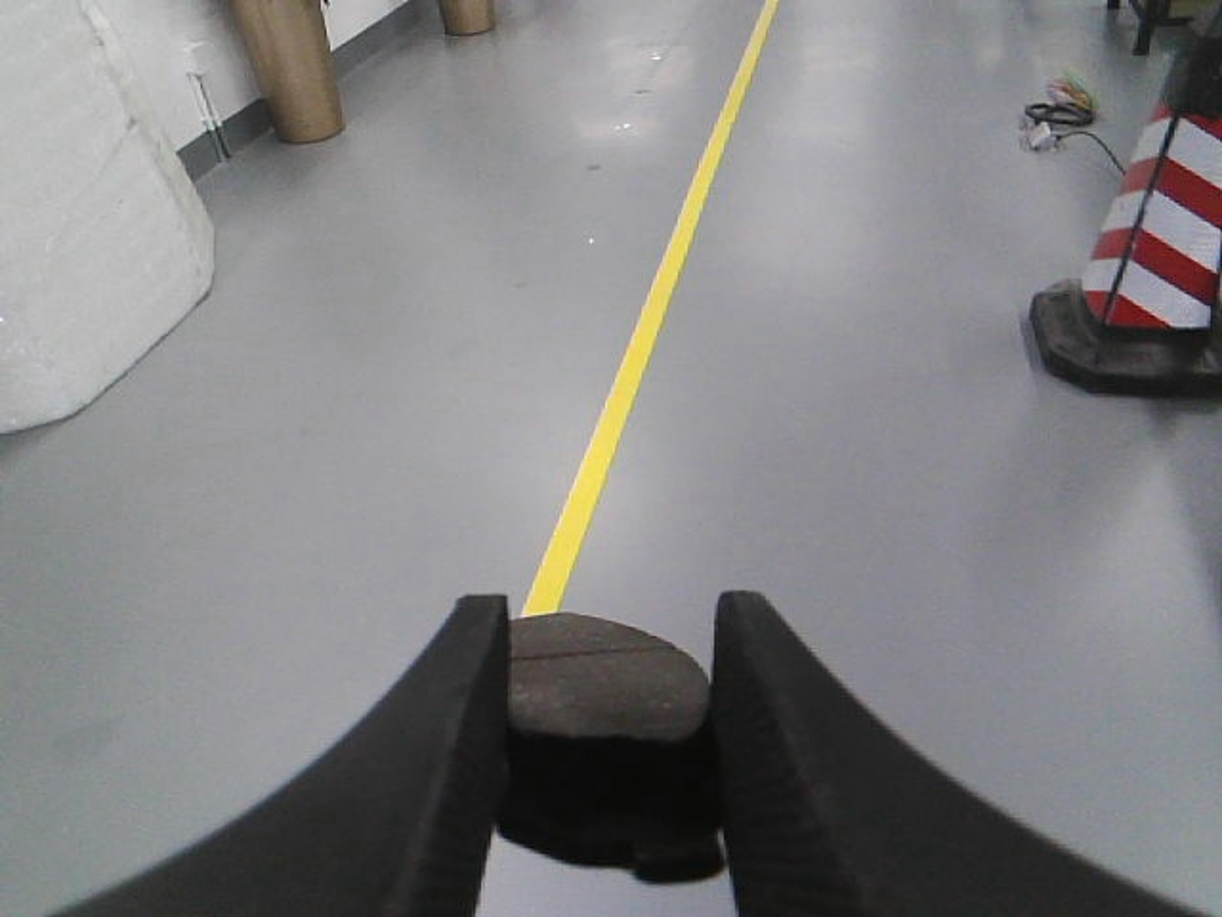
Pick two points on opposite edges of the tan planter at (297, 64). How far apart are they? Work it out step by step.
Real size: about 25.5 cm
Opposite edges: (257, 75), (331, 56)
Size in the image = sqrt((331 - 257)^2 + (75 - 56)^2) = 76 px
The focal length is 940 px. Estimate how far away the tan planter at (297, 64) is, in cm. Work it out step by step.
Depth = focal length * real size / size in the image = 940 * 25.5 / 76 = 315.4 cm
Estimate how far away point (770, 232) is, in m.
2.466
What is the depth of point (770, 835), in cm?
6.8
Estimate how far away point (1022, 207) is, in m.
2.462
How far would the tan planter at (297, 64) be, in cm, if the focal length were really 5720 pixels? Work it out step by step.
Depth = focal length * real size / size in the image = 5720 * 25.5 / 76 = 1919.2 cm
